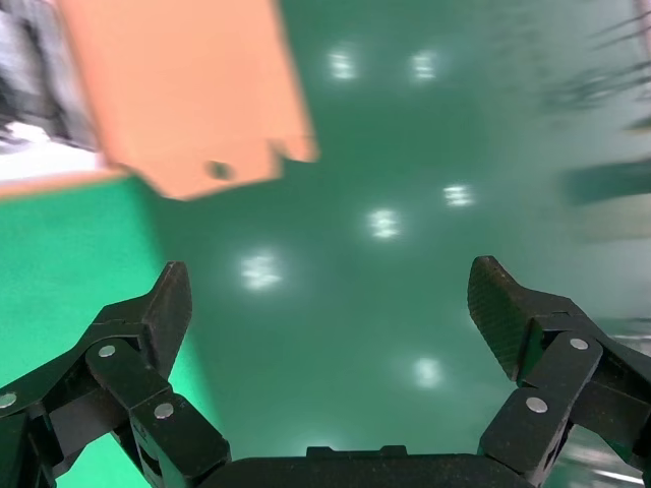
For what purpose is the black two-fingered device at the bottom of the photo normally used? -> Grasping and holding objects
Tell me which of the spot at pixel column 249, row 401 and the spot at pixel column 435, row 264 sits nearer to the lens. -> The spot at pixel column 249, row 401, I think.
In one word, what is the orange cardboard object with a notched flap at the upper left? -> Box
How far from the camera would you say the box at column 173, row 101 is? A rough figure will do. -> The depth is 42 centimeters.
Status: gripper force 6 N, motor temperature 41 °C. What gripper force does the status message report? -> The reported gripper force is 6 N.
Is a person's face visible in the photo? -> No, it is not.
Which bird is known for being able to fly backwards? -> The hummingbird is known for being able to fly backwards.
